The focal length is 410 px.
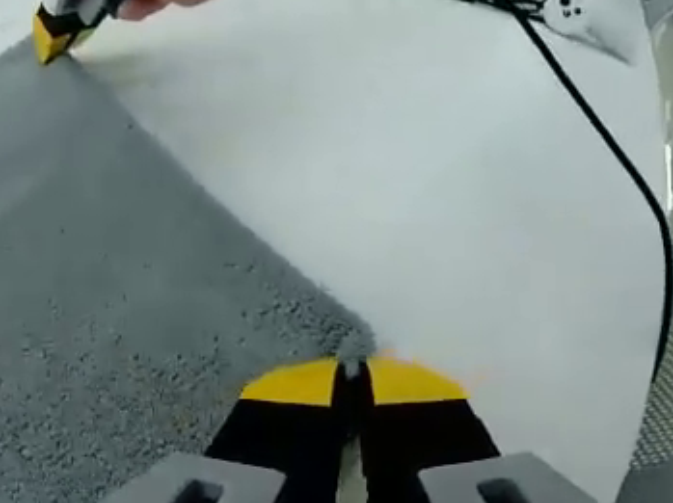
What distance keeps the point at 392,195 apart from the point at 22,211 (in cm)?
17.5

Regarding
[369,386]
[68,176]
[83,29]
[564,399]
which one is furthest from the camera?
[83,29]

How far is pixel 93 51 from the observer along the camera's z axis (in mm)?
247

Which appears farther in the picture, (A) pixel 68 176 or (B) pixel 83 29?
(B) pixel 83 29

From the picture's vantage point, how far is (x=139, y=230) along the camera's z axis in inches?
5.89

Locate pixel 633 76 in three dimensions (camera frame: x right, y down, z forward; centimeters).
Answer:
(35.6, -19.4, 36.0)

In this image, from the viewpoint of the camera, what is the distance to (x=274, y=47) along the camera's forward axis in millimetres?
270

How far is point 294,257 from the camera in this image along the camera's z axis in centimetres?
16.1

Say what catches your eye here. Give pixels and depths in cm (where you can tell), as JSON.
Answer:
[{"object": "white table", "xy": [402, 130], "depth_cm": 22.3}, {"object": "towel", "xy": [16, 284]}, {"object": "black cable", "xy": [594, 120]}]

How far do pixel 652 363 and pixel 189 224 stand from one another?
0.209m

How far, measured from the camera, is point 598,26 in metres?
0.371

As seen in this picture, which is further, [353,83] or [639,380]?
[353,83]

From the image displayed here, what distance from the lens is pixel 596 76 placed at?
0.333m

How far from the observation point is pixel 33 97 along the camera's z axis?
0.625 ft

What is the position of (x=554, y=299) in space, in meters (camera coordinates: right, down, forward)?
(0.093, 0.024, 0.160)

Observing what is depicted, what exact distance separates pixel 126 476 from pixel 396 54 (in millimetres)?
309

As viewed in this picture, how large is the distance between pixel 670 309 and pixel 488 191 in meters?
0.120

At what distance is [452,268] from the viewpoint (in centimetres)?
16.6
